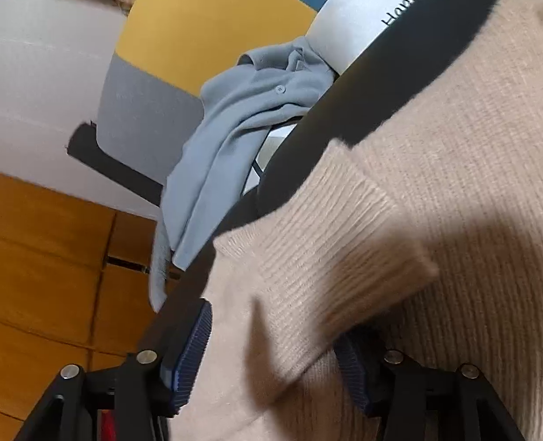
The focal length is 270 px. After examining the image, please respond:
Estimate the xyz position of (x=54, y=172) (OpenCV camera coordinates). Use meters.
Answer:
(-1.127, -0.263, 1.066)

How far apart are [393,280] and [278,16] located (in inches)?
26.78

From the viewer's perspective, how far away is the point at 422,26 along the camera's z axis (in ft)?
0.451

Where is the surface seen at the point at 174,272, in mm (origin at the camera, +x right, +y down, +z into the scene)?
(-288, 152, 758)

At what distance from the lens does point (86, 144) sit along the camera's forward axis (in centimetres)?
89.4

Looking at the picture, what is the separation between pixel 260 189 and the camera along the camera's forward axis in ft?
0.904

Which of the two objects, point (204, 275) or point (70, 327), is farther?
point (70, 327)

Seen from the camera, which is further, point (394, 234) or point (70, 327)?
point (70, 327)

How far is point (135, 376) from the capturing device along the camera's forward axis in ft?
0.202

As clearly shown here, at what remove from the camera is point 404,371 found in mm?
64

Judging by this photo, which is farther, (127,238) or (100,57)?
(127,238)

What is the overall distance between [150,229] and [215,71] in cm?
102.3

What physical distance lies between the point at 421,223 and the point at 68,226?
146.6 cm

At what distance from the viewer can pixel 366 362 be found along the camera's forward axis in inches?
2.90

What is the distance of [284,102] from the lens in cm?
49.9

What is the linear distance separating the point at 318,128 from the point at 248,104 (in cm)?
36.1

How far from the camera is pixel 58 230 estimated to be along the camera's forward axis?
103.3 cm

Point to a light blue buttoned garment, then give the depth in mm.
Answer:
[224, 143], 536 mm
